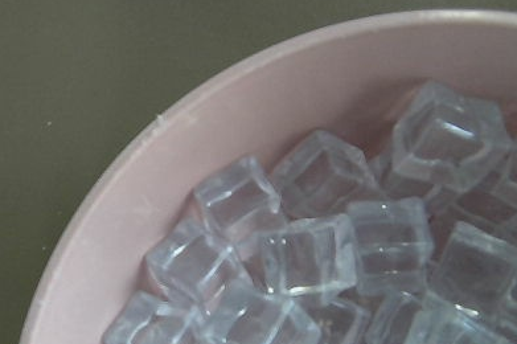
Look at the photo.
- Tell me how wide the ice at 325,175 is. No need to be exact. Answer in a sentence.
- I'd put it at 27 mm.
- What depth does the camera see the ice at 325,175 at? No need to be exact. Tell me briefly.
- 184 mm from the camera.
